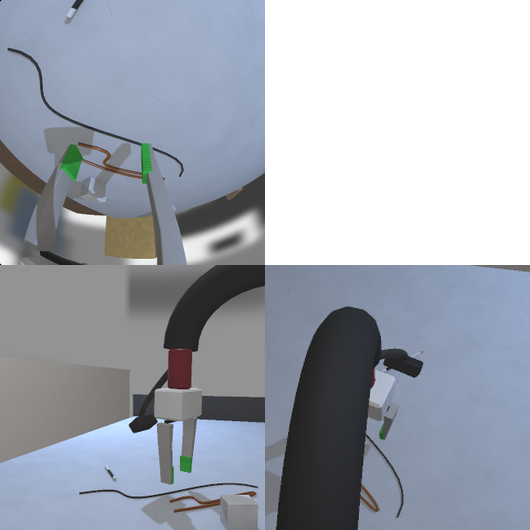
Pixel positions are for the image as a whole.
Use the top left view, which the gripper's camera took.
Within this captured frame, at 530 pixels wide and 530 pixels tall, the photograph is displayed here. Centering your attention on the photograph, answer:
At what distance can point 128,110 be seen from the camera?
12.8 cm

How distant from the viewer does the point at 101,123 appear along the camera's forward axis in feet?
0.455

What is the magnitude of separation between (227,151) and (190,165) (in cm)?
8.7

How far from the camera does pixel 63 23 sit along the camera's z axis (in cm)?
6.2

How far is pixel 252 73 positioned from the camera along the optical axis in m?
0.083

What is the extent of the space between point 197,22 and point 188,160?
20.3cm

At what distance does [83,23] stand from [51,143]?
0.580 feet

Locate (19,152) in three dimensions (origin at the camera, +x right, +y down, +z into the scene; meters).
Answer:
(-0.270, 0.047, 0.184)

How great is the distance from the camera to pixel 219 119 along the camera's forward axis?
133mm

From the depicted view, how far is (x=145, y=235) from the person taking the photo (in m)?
0.919

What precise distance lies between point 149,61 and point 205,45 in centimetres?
6.3

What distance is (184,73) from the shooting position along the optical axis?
0.099 metres

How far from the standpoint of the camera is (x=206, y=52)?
0.081 meters

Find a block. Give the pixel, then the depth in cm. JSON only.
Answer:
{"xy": [94, 190], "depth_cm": 20.5}

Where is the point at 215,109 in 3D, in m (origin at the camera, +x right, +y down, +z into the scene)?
(0.108, -0.030, 0.123)

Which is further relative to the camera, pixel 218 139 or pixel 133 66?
pixel 218 139

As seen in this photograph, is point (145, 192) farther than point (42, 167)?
Yes

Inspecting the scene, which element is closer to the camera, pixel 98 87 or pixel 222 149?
pixel 98 87
